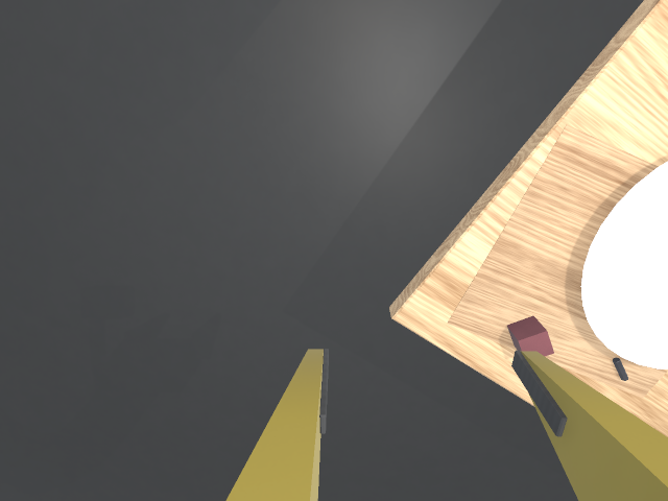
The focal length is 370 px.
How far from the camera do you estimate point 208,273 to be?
128.2cm

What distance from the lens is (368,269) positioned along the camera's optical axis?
1.255m

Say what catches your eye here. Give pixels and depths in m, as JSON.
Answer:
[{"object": "cube", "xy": [530, 336], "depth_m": 0.386}]

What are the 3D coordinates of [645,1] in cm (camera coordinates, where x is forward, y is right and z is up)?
(32.4, 27.1, 21.6)

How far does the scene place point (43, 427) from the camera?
1.565m

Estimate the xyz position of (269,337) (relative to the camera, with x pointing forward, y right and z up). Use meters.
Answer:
(1.366, -0.235, -0.319)

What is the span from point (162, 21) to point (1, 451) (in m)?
1.889

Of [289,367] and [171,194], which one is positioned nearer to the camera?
[171,194]

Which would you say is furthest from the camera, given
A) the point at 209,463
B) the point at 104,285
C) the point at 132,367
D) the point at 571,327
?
the point at 209,463

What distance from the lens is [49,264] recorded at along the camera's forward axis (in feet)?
4.237

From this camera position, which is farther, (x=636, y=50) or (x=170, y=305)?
(x=170, y=305)

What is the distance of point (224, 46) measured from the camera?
1.031 meters

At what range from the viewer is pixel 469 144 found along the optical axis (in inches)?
43.32

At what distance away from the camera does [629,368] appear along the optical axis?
43.1cm

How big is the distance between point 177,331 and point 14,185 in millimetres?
699

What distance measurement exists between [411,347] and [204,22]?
1.209 m

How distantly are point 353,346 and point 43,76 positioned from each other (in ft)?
4.188

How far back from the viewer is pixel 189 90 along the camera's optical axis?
42.32 inches
